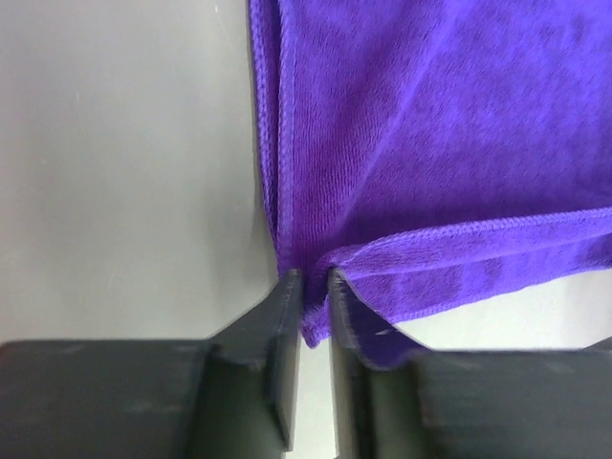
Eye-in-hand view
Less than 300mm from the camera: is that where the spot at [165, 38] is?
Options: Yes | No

Yes

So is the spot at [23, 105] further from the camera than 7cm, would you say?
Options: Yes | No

Yes

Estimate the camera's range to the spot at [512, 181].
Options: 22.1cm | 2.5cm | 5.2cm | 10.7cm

22.1cm

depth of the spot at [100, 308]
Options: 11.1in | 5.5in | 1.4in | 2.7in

5.5in

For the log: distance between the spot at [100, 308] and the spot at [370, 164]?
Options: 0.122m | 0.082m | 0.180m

0.122m

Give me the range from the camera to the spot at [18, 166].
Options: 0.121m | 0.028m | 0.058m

0.121m

